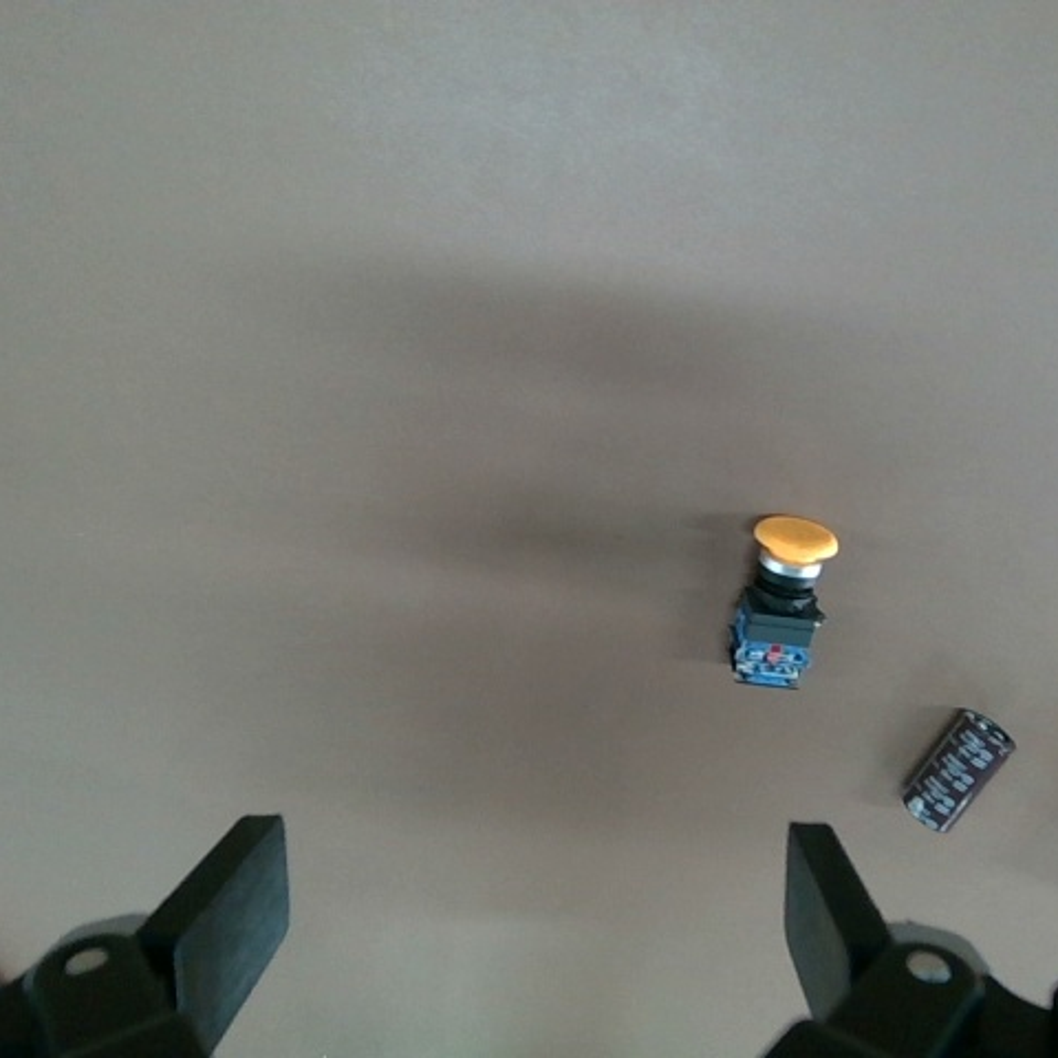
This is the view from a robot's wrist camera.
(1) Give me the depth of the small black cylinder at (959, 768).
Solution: 44.0 centimeters or so.
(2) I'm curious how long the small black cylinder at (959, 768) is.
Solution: Approximately 6.5 centimeters.
